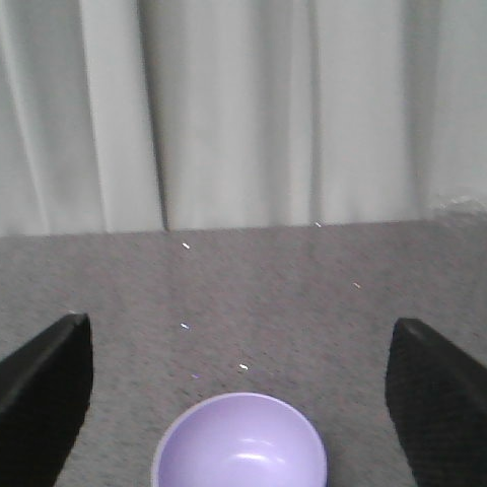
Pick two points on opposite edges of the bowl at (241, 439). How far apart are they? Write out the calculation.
Actual span ≈ 12.9 cm
Opposite edges: (160, 439), (321, 439)
Span in the image = 321 - 160 = 161 px
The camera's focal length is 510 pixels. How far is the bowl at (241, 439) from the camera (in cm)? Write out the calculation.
Distance from the camera = focal length × actual span / span in the image = 510 × 12.9 / 161 = 40.9 cm
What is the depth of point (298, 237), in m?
0.78
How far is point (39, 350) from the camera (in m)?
0.10
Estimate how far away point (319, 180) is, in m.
0.81
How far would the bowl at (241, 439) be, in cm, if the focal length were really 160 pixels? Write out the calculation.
Distance from the camera = focal length × actual span / span in the image = 160 × 12.9 / 161 = 12.8 cm
